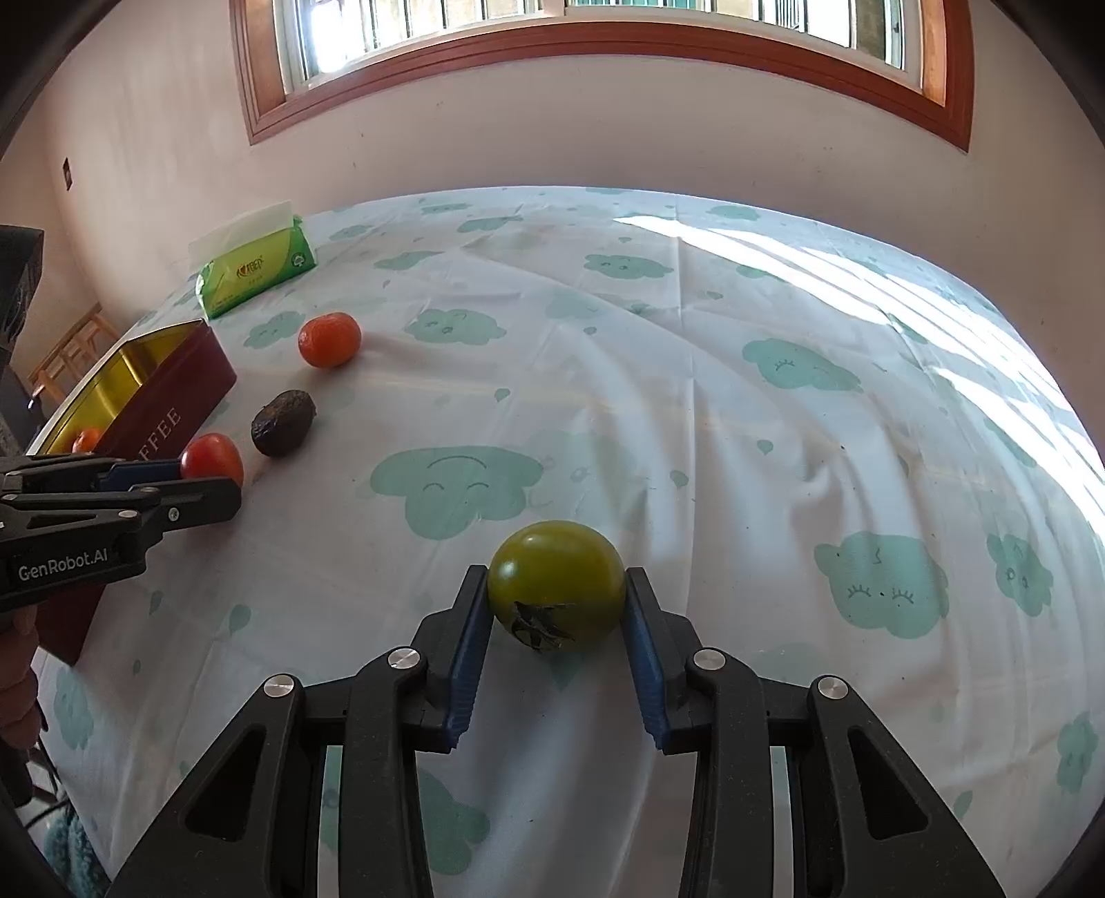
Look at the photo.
<question>If the green tissue pack at (259, 251) and the round green tomato at (558, 575) were towed in a line straight toward the camera, would the green tissue pack at (259, 251) be in front?</question>
<answer>no</answer>
<question>Is it correct to say that the round green tomato at (558, 575) sits farther from the camera than the dark fruit at (282, 425)?</question>
<answer>no</answer>
<question>If I drag the round green tomato at (558, 575) straight away from the dark fruit at (282, 425), which way does it move in the image, right or left?</question>
<answer>right</answer>
<question>A person facing toward the camera: which side of the round green tomato at (558, 575) is the green tissue pack at (259, 251) on for them, right or left?</question>
<answer>right</answer>
<question>If the dark fruit at (282, 425) and the green tissue pack at (259, 251) were towed in a line straight toward the camera, would the green tissue pack at (259, 251) be in front?</question>
<answer>no</answer>
